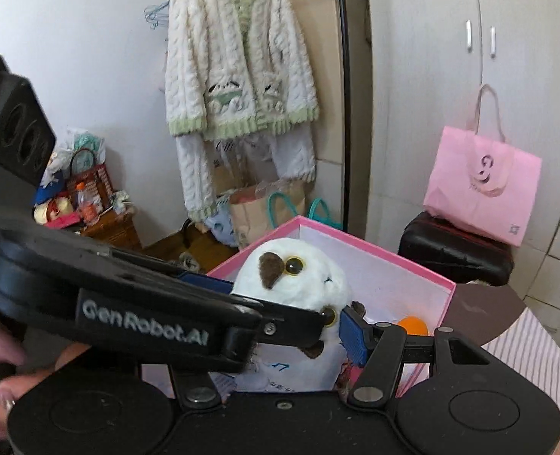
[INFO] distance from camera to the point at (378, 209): 101.1 cm
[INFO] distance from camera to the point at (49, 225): 86.0 cm
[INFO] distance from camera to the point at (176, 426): 4.3 cm
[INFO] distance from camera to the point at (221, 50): 77.5 cm
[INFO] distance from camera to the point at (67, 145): 97.0 cm
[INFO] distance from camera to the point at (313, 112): 99.2 cm
